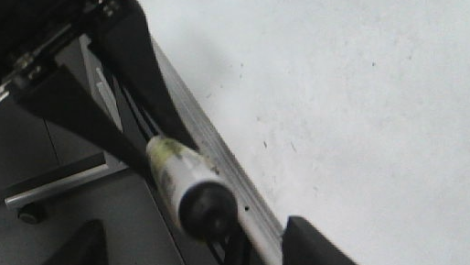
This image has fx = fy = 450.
left/right + up/down from the gripper axis to the black cap seen at column 204, row 205 Slide 0.001 meters to the right and 0.011 meters up.
What depth does the camera see the black cap seen at column 204, row 205 at? Estimated at 0.117 meters.
